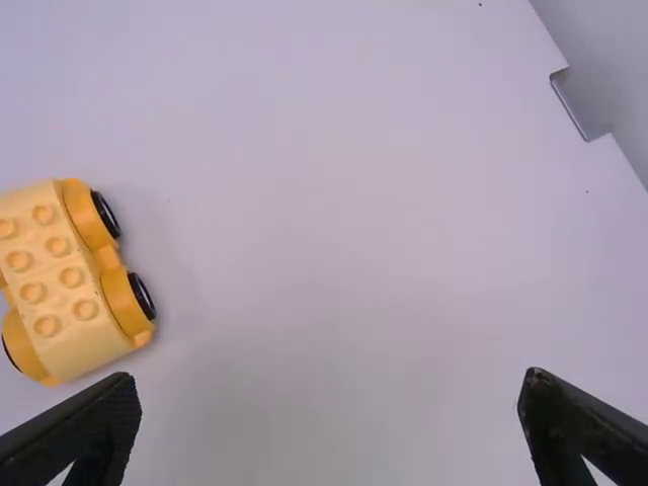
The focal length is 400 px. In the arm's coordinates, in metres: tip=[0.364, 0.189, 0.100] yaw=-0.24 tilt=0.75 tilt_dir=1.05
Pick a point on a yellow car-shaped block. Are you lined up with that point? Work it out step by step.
Yellow car-shaped block: at (82, 311)
Spot straight below the gripper: (270, 371)
Error right in the image ≈ -0.087 m
Error up in the image ≈ 0.028 m
Image right, in the arm's axes = (cos(yaw), sin(yaw)) = (cos(-0.24), sin(-0.24)) = (0.971, -0.238)
Image up, in the arm's axes = (-sin(yaw), cos(yaw)) = (0.238, 0.971)
Move = error right × image right + error up × image up = -0.087 × (0.971, -0.238) + 0.028 × (0.238, 0.971) = (-0.078, 0.048) m
Target = tip + move = (0.364, 0.189) + (-0.078, 0.048) = (0.286, 0.237) m
Length of the move = √((-0.078)² + 0.048²) = 0.092 m
Lined up (within 0.02 m)? 0.092 ≥ 0.02, so no
